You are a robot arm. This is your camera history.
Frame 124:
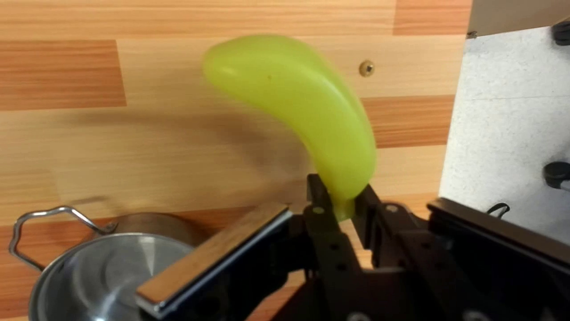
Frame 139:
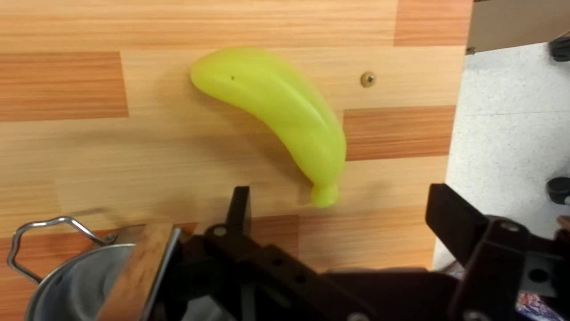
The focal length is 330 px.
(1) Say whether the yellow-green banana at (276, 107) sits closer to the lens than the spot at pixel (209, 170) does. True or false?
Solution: True.
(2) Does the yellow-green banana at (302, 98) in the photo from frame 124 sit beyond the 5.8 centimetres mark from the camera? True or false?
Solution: True.
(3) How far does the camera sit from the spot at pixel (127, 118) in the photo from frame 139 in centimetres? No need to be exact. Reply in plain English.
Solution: The camera depth at the spot at pixel (127, 118) in the photo from frame 139 is 17 centimetres.
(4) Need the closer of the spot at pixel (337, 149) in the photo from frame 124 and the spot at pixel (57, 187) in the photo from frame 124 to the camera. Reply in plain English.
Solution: In the depth comparison of the spot at pixel (337, 149) in the photo from frame 124 and the spot at pixel (57, 187) in the photo from frame 124, the closer one is the spot at pixel (337, 149) in the photo from frame 124.
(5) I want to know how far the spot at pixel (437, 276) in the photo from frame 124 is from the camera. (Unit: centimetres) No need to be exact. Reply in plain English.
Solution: The spot at pixel (437, 276) in the photo from frame 124 appears at a camera distance of 8 centimetres.
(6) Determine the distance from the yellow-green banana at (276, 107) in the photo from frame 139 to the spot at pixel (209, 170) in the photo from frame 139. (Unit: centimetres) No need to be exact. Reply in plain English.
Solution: Going straight from the yellow-green banana at (276, 107) in the photo from frame 139 to the spot at pixel (209, 170) in the photo from frame 139 covers 6 centimetres.
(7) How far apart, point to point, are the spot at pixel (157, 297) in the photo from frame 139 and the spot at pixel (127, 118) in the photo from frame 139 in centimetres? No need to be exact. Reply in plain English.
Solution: The distance separating the spot at pixel (157, 297) in the photo from frame 139 and the spot at pixel (127, 118) in the photo from frame 139 is roughly 11 centimetres.
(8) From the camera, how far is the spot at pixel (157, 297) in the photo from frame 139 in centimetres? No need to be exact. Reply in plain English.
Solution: Measured from the camera, the spot at pixel (157, 297) in the photo from frame 139 is 9 centimetres away.
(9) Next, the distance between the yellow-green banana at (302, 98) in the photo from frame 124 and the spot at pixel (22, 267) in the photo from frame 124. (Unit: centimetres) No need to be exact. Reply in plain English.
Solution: The distance from the yellow-green banana at (302, 98) in the photo from frame 124 to the spot at pixel (22, 267) in the photo from frame 124 is 19 centimetres.
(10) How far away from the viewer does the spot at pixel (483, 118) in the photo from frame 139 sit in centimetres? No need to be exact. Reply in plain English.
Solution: The camera sees the spot at pixel (483, 118) in the photo from frame 139 at a depth of 84 centimetres.
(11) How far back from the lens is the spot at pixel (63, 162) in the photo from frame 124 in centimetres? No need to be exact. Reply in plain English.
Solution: Relative to the camera, the spot at pixel (63, 162) in the photo from frame 124 sits at a depth of 17 centimetres.
